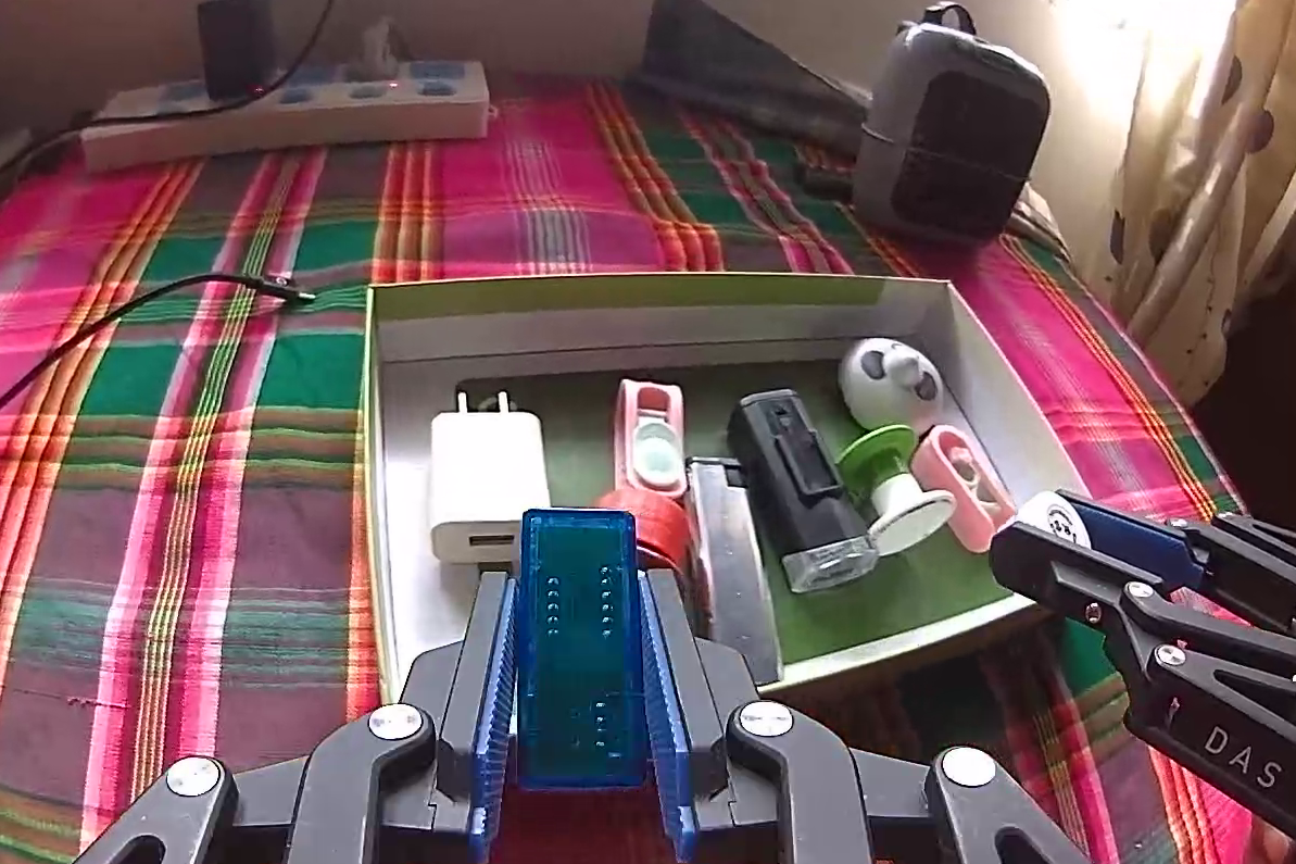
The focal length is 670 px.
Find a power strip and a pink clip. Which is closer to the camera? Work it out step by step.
Power strip: pixel (436, 99), depth ≈ 34.8 cm
Pink clip: pixel (646, 413), depth ≈ 21.0 cm
Depths: 21.0 < 34.8
Closer: pink clip
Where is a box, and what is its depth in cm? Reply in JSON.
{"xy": [562, 340], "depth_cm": 24.0}
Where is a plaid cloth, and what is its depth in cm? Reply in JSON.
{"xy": [122, 580], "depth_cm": 16.6}
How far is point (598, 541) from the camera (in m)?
0.124
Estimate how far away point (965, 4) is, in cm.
42.0
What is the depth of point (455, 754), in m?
0.074
